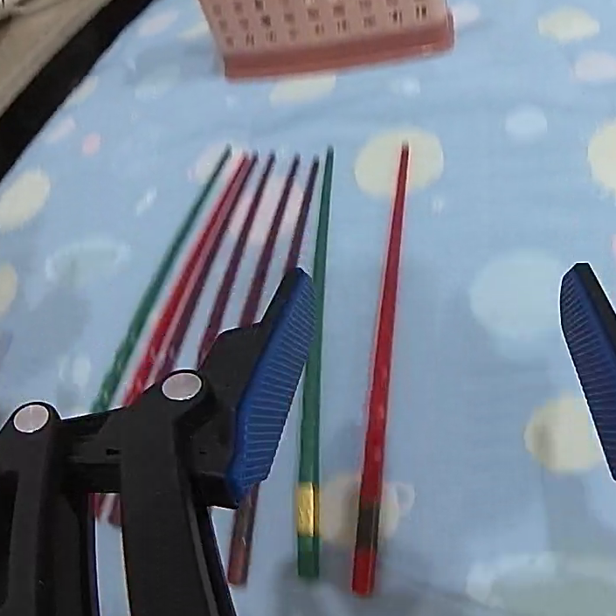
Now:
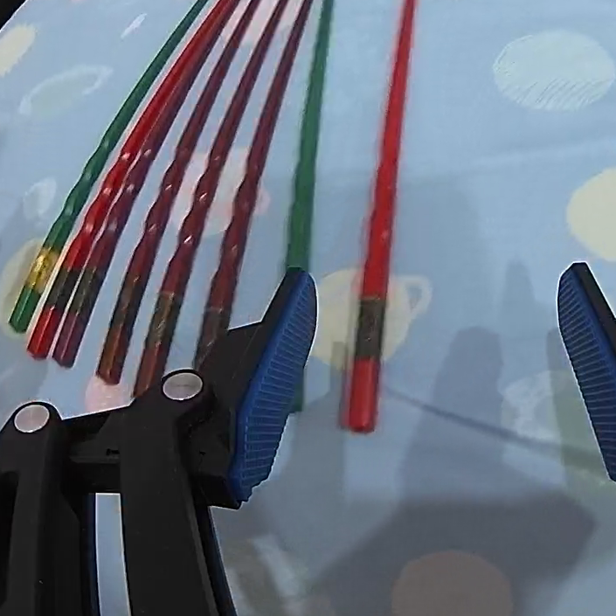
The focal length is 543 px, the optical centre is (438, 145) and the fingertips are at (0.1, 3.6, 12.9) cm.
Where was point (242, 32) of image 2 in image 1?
[248, 231]
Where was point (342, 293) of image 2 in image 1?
[344, 493]
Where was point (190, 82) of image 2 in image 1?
[203, 280]
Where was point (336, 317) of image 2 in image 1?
[342, 511]
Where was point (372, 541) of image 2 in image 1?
out of view
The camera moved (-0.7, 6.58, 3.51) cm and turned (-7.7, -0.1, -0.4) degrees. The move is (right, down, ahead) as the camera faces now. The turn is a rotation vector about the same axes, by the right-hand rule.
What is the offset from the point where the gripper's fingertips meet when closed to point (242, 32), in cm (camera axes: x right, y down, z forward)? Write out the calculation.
Same point in image 1: (248, 231)
Lens distortion: too large to triangulate
Depth ≈ 25.9 cm
Right of the camera ≈ -9.9 cm
Down from the camera ≈ -5.7 cm
Offset = (right, down, depth) - fingertips = (-9.9, -5.7, 25.9) - (0.1, 3.6, 12.9) = (-10.0, -9.3, 13.0) cm
Between the fingers? no
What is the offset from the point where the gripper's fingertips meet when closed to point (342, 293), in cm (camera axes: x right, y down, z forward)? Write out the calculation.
Same point in image 1: (344, 493)
Lens distortion: too large to triangulate
Depth ≈ 16.3 cm
Right of the camera ≈ -3.0 cm
Down from the camera ≈ 4.6 cm
Offset = (right, down, depth) - fingertips = (-3.0, 4.6, 16.3) - (0.1, 3.6, 12.9) = (-3.1, 1.0, 3.4) cm
Between the fingers? no
